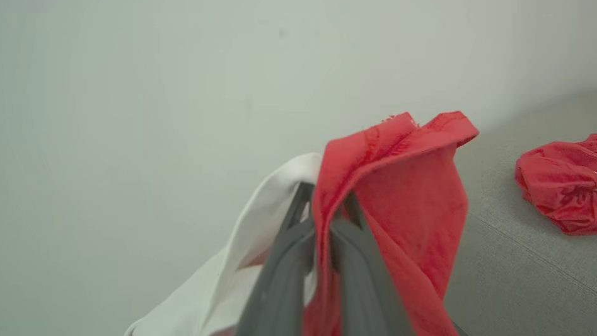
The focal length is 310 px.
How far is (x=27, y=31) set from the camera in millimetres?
378

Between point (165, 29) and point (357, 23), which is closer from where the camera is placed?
point (165, 29)

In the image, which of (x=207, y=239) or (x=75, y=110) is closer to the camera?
(x=75, y=110)

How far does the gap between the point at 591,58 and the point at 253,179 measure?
1.272 metres

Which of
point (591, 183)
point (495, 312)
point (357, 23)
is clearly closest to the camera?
point (591, 183)

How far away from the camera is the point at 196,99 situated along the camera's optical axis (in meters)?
0.492

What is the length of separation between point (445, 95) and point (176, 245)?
687mm

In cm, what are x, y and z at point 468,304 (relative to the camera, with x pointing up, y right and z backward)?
(-22.7, 28.2, -47.2)

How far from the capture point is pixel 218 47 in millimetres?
477

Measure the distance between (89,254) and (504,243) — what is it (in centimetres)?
65.4

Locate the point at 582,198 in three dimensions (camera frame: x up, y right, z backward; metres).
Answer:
(-0.042, 0.388, -0.372)

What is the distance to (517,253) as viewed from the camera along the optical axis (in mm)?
400

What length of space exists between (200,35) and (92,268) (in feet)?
1.387

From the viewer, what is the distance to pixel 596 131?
1.946 ft

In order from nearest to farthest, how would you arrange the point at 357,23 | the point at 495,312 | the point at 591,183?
the point at 591,183 < the point at 495,312 < the point at 357,23

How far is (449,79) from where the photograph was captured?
2.318 ft

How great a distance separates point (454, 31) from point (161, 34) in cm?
60.1

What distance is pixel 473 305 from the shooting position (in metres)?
0.463

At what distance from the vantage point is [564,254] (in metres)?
0.363

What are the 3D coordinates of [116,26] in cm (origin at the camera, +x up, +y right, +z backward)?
(18.9, -24.1, -41.5)

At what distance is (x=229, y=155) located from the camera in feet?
1.801

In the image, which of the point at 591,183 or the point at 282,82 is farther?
the point at 282,82

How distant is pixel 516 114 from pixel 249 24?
0.860 m
